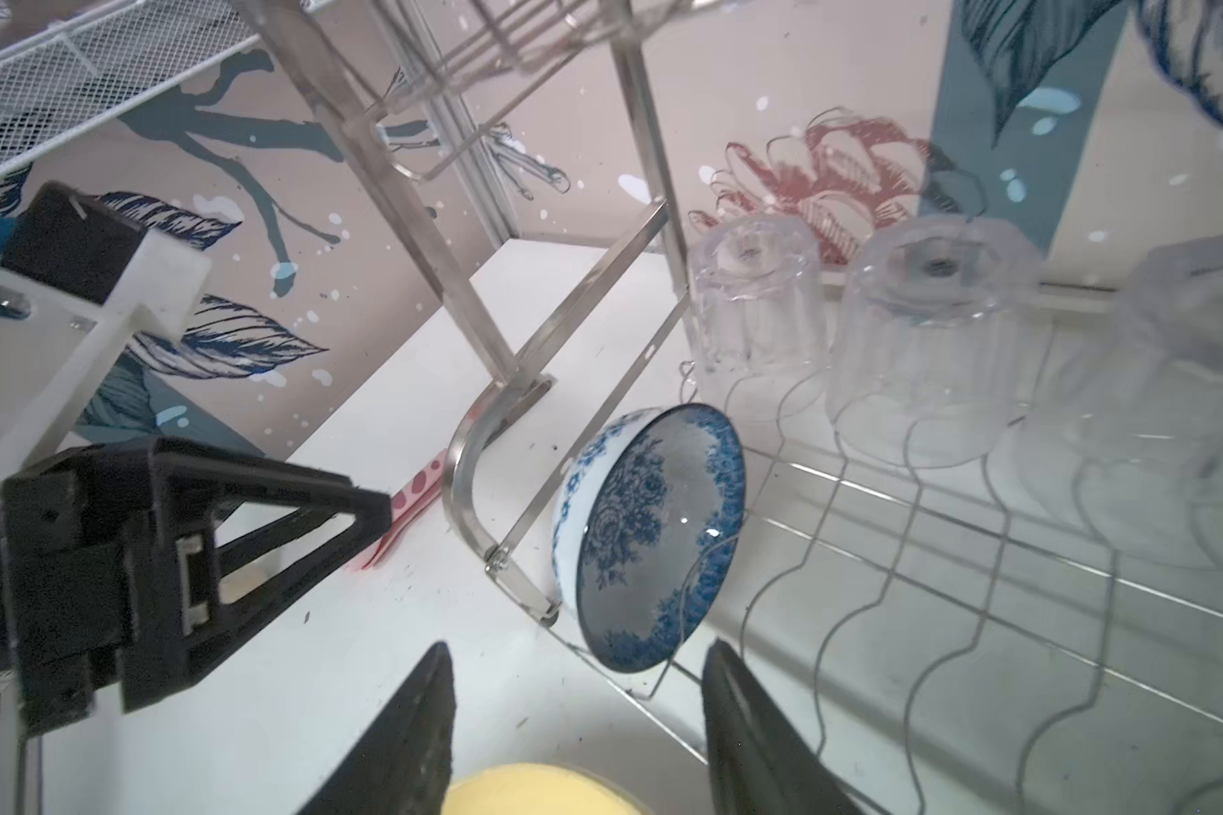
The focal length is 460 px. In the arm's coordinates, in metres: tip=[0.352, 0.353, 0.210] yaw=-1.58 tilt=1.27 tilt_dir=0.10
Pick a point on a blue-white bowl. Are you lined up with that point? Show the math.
Blue-white bowl: at (651, 537)
Going straight down, the gripper lands at: (707, 794)
Error right in the image ≈ -0.002 m
Error up in the image ≈ 0.097 m
Image right, in the arm's axes = (cos(yaw), sin(yaw)) = (cos(-1.58), sin(-1.58)) = (-0.009, -1.000)
Image up, in the arm's axes = (-sin(yaw), cos(yaw)) = (1.000, -0.009)
Move = error right × image right + error up × image up = -0.002 × (-0.009, -1.000) + 0.097 × (1.000, -0.009) = (0.097, 0.001) m
Goal = tip + move = (0.352, 0.353) + (0.097, 0.001) = (0.449, 0.354) m
Length of the move = √(0.097² + 0.001²) = 0.097 m
Lined up (within 0.02 m)? 0.097 ≥ 0.02, so no
